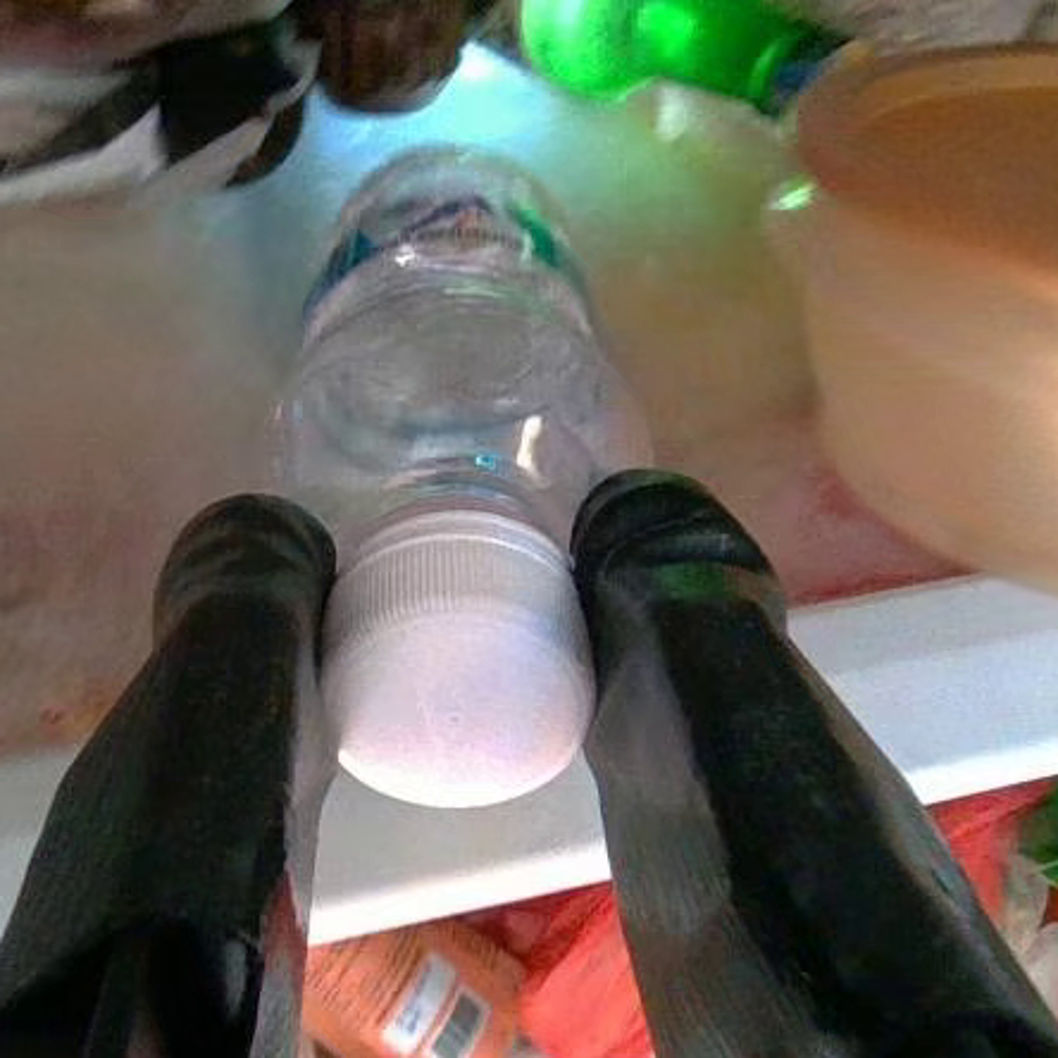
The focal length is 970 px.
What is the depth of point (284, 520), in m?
0.097
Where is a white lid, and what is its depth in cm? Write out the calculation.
Position in the image: (456, 668)
Edge pixels: (457, 511), (457, 806)
Size in pixels = 806 − 511 = 295 px
Real size ≈ 2.9 cm
Depth = focal length × real size / size in pixels = 970 × 2.9 / 295 = 9.5 cm
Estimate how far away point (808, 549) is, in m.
0.170
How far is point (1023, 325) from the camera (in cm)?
12.4
